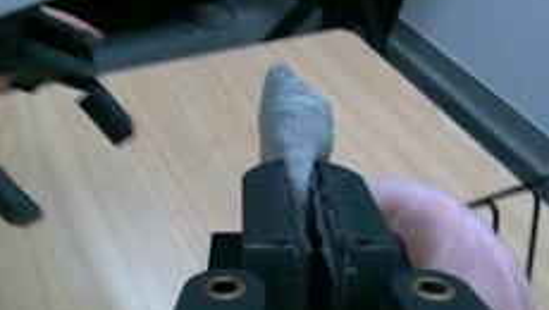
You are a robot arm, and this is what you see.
Operator: Which is closer to where the photo was taken from, the point at (366, 17) or the point at (41, 132)?
Robot: point at (41, 132)
Operator: Quick one: depth of the point at (120, 129), in m? Digits only.
Robot: 0.32
Operator: Which of the two, the point at (163, 89) or the point at (547, 70), is further from the camera?
Robot: point at (547, 70)
Operator: Give the 3D distance separating the point at (547, 70) and the point at (120, 129). Measure in m. Digits only.
Robot: 1.45
Operator: Tell me the distance from the viewpoint to the point at (528, 115). Measure in m. Digits only.
Robot: 1.56
Operator: Depth reading at the point at (519, 94), in m? Digits only.
Robot: 1.57
